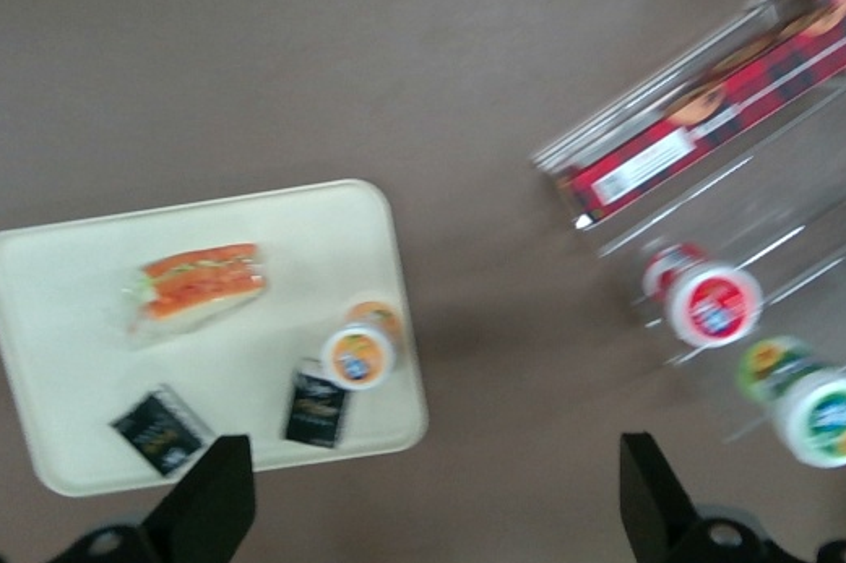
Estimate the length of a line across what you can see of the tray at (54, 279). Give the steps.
Actual span ≈ 38.8 cm
Opposite edges: (7, 370), (407, 310)
Apparent span = sqrt((407 - 7)^2 + (370 - 310)^2) = 404 px
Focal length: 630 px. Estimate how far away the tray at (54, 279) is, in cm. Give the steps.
Depth = focal length * actual span / apparent span = 630 * 38.8 / 404 = 60.5 cm
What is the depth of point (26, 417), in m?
0.600
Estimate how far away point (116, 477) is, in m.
0.612
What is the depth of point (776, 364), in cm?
40.8
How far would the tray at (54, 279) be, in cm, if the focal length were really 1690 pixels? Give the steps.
Depth = focal length * actual span / apparent span = 1690 * 38.8 / 404 = 162.3 cm
